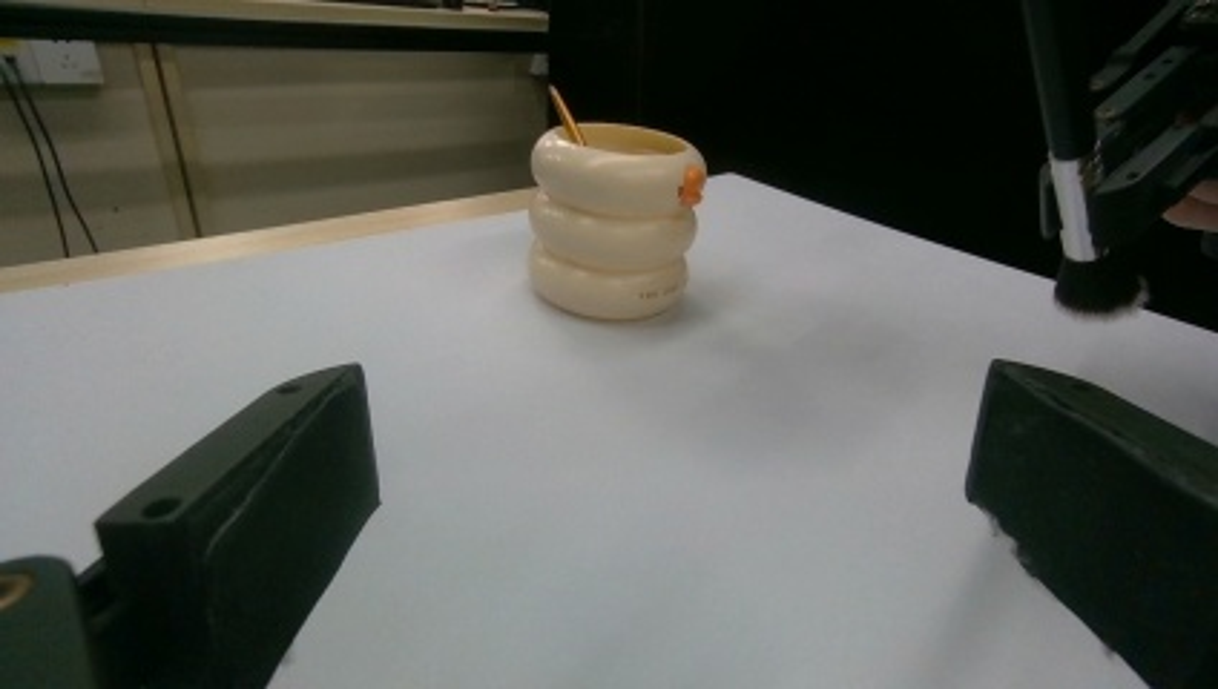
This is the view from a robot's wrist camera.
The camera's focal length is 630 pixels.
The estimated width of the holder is 0.097 meters.
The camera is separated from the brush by 0.188 meters.
